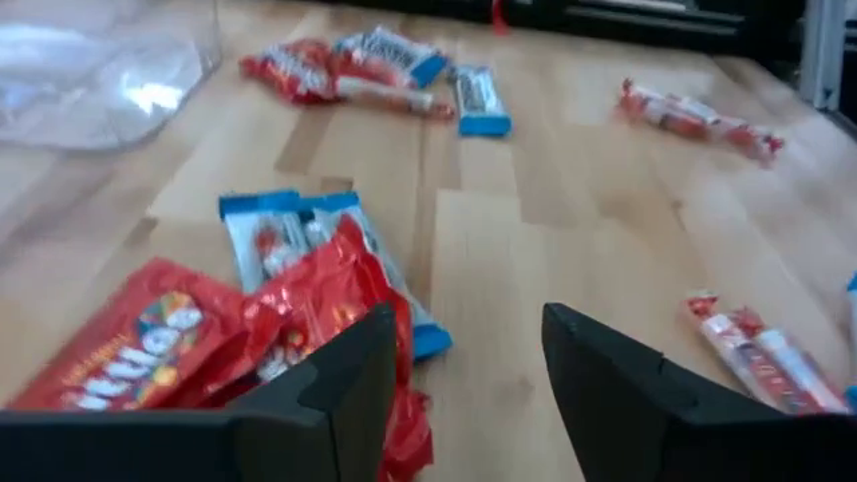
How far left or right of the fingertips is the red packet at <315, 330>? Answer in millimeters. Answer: Estimate: 45 mm left.
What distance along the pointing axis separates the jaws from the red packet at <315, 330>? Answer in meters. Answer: Around 0.017 m forward.
